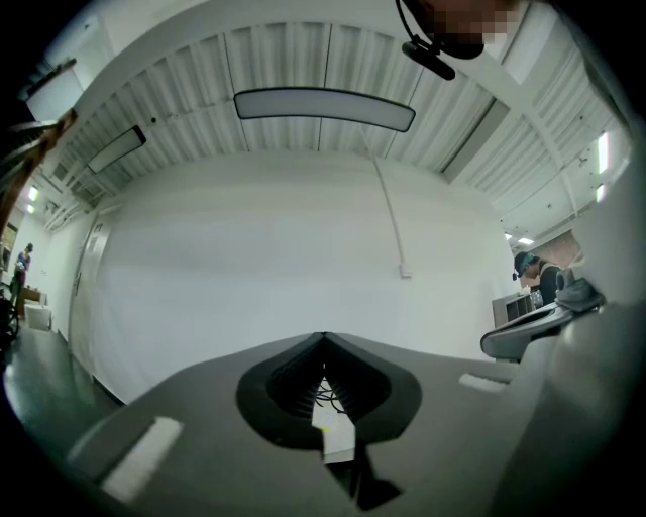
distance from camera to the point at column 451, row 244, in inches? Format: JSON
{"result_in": 43.1}
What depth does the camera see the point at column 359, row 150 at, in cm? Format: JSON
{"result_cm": 142.3}
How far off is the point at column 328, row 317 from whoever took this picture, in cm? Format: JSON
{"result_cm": 82.2}
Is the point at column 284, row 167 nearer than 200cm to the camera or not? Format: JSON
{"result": true}
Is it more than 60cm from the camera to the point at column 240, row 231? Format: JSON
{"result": true}
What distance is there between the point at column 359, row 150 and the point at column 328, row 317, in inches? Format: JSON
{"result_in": 64.8}
